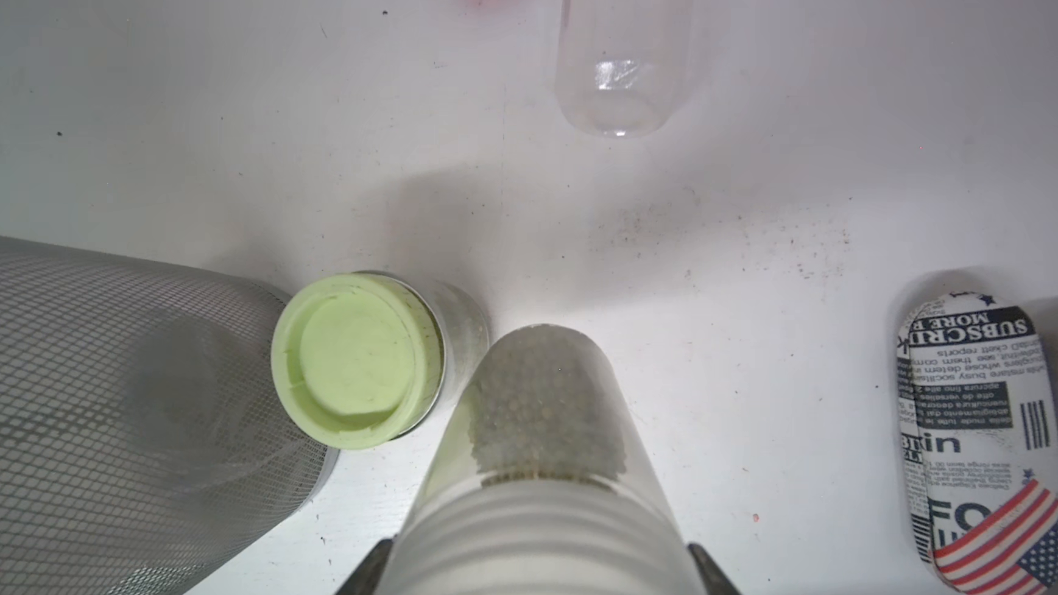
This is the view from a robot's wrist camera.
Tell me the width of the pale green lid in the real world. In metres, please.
0.083 m
